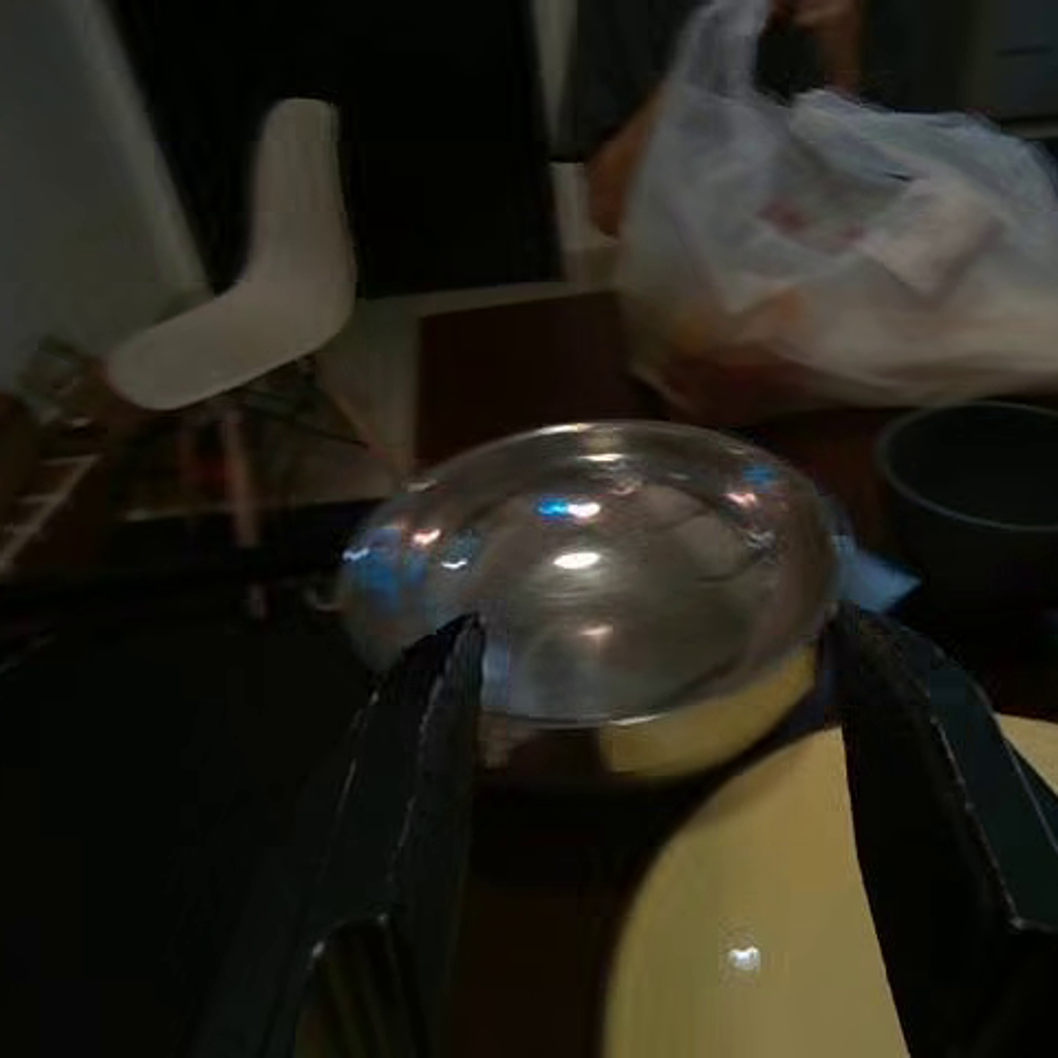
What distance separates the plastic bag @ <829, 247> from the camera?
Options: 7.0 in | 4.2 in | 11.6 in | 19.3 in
19.3 in
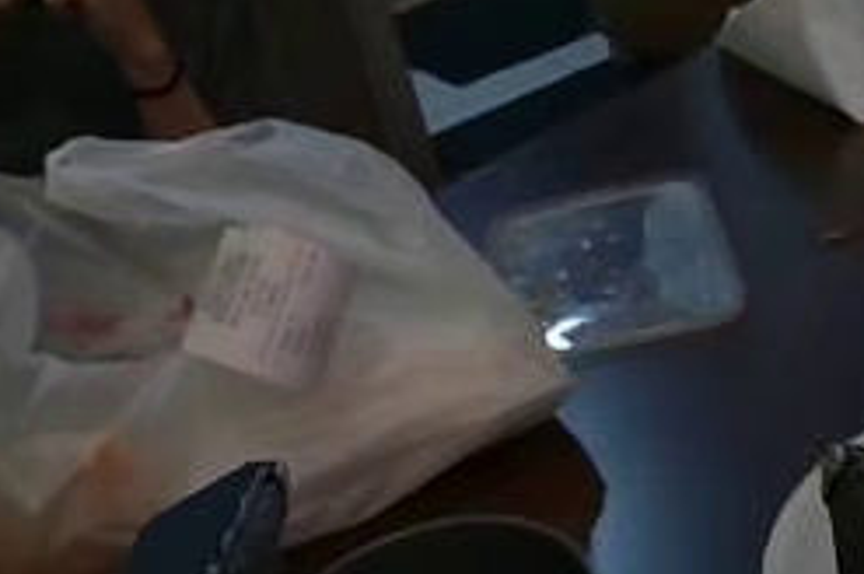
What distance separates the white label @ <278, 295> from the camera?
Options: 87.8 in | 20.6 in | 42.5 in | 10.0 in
20.6 in
